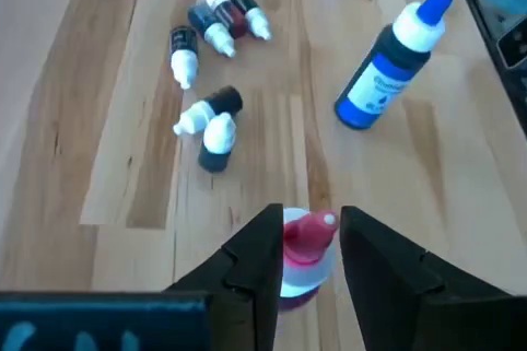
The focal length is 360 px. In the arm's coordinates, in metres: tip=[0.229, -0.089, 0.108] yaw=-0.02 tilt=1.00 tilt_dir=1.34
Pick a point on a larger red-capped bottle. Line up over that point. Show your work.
Larger red-capped bottle: pixel (305, 248)
Where the gripper would land: (318, 223)
Gap right in the image ~ -0.002 m
Gap up in the image ~ -0.006 m
Image right, in the arm's axes = (cos(yaw), sin(yaw)) = (cos(-0.02), sin(-0.02)) = (1.000, -0.020)
Image up, in the arm's axes = (-sin(yaw), cos(yaw)) = (0.020, 1.000)
Move = gap right * image right + gap up * image up = -0.002 * (1.000, -0.020) + (-0.006) * (0.020, 1.000) = (-0.002, -0.006) m
New position = tip + move = (0.229, -0.089) + (-0.002, -0.006) = (0.227, -0.095) m
Distance to move = sqrt((-0.002)**2 + (-0.006)**2) = 0.006 m
Lined up before the move (within 0.02 m)? 0.006 < 0.02, so yes
